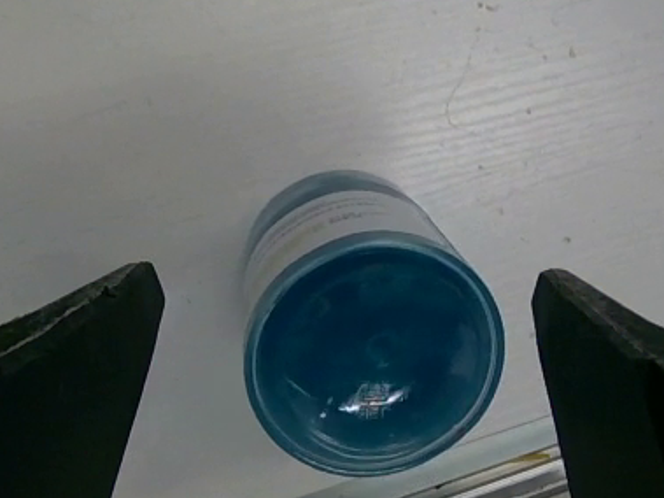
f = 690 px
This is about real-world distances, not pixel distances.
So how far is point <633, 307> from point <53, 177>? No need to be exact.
21 centimeters.
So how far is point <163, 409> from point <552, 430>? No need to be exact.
15 centimeters.
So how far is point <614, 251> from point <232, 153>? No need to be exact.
14 centimeters.
